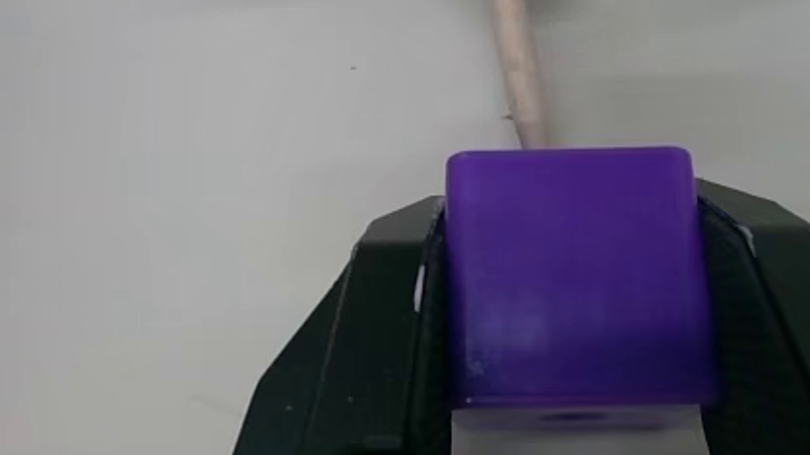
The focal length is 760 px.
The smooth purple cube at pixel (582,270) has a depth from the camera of 8.0 centimetres.
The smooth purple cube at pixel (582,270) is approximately 2.7 centimetres in width.
